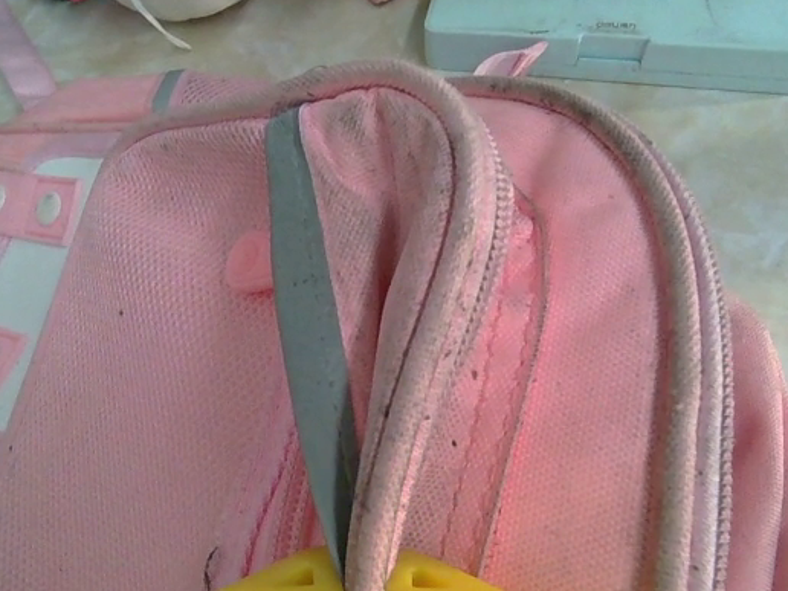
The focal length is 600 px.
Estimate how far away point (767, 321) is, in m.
0.255
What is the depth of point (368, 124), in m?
0.125
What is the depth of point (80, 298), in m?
0.184
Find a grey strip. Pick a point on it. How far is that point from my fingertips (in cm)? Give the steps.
Where the fingertips would meet: pixel (361, 583), depth ≈ 9.4 cm
Grey strip: pixel (307, 344), depth ≈ 11.0 cm
Ahead = object depth − fingertip depth = 11.0 − 9.4 = 1.6 cm
Right of the fingertips ≈ -1.0 cm
Down from the fingertips ≈ -3.8 cm
Total distance = √(ahead² + right² + down²) = √(1.6² + (-1.0)² + (-3.8)²) = 4.2 cm
